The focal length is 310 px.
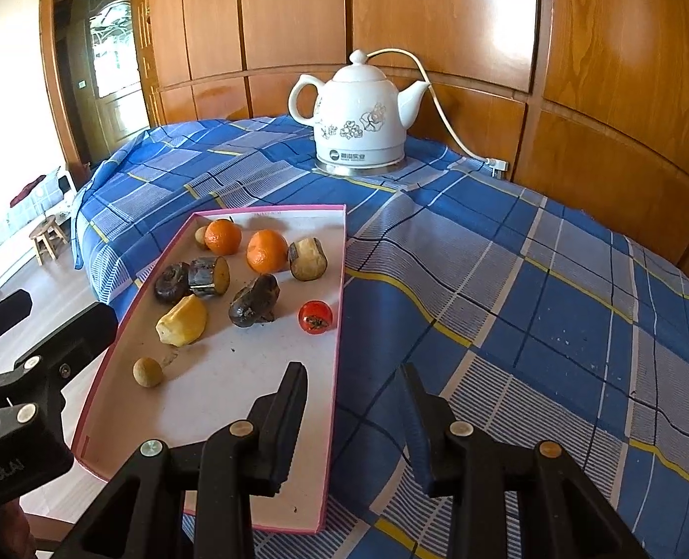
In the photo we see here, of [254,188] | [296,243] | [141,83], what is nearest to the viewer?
[296,243]

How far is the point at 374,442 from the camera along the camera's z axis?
163mm

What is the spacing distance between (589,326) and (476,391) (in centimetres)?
16.3

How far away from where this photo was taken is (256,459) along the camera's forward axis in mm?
65

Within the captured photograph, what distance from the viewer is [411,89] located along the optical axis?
0.39m

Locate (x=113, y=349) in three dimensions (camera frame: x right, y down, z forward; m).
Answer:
(-0.193, 0.056, 0.196)

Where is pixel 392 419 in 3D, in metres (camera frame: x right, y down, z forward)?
(0.029, 0.086, 0.174)

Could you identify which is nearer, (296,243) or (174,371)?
(174,371)

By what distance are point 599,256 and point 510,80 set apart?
0.32 m

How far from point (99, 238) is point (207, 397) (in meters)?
0.39

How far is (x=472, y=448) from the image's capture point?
0.07 m

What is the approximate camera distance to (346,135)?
1.355 feet

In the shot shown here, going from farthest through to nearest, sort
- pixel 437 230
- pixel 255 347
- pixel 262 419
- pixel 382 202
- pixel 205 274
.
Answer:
pixel 382 202 > pixel 437 230 > pixel 205 274 > pixel 255 347 > pixel 262 419

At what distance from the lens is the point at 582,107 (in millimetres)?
318

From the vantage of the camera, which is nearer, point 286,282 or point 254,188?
point 286,282

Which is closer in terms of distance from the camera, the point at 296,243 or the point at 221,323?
the point at 221,323

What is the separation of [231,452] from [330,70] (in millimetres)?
737

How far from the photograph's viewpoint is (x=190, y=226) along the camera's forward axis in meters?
0.33

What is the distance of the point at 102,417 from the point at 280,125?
0.74 metres

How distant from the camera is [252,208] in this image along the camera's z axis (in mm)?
330

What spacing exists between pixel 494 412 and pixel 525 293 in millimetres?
142

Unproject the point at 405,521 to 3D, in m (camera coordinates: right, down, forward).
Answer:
(0.034, 0.137, 0.131)

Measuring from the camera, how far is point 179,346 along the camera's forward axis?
225 mm
